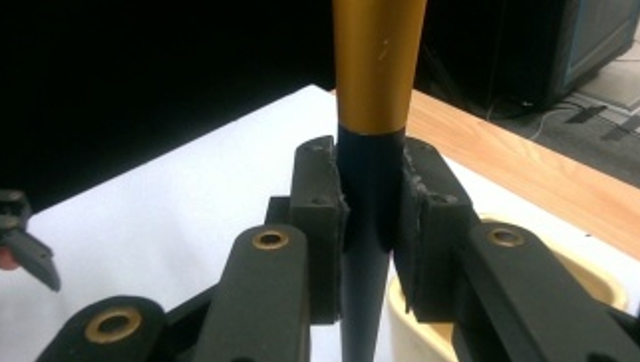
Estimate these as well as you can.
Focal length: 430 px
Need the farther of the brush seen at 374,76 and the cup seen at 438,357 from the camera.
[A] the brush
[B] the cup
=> [B]
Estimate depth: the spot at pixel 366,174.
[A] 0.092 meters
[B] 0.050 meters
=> [A]
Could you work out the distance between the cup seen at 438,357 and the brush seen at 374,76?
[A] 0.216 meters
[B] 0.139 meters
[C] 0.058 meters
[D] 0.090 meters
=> [B]
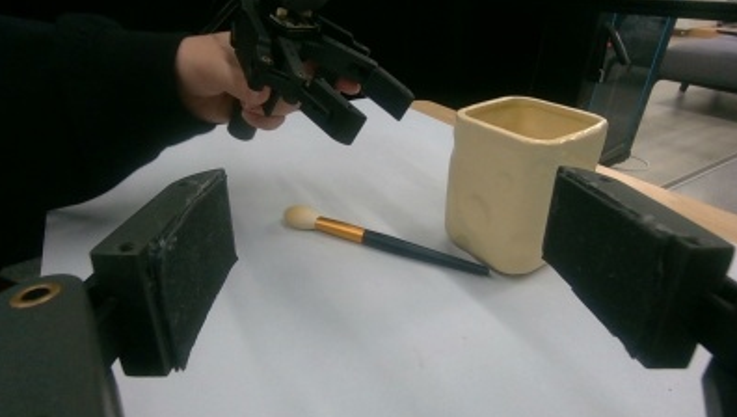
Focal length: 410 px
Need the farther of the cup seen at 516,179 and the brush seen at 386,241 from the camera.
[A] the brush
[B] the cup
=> [A]
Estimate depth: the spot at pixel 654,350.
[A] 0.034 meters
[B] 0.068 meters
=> [B]
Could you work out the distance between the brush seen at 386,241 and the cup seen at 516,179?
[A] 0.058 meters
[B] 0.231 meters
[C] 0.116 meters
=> [C]
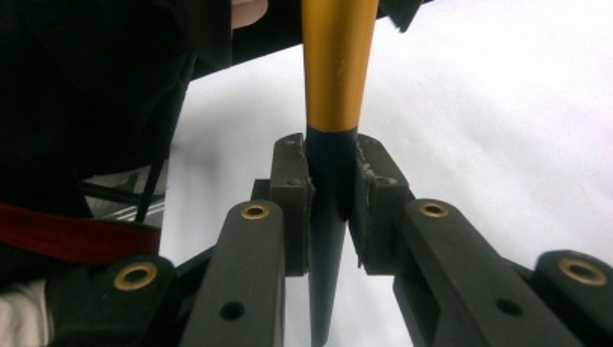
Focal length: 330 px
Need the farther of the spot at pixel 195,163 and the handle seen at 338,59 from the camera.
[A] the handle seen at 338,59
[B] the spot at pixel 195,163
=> [B]
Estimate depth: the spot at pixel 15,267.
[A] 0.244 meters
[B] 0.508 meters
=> [A]
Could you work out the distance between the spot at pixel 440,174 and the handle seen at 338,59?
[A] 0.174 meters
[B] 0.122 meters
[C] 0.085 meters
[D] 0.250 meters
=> [A]
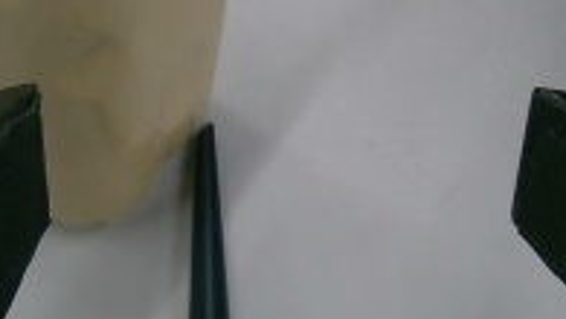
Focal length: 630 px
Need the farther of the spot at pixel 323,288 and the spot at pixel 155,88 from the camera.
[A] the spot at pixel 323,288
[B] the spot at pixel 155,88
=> [A]
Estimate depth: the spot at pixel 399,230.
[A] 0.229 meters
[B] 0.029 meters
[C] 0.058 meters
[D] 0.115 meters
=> [A]
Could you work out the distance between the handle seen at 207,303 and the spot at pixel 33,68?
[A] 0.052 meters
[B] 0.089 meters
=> [B]
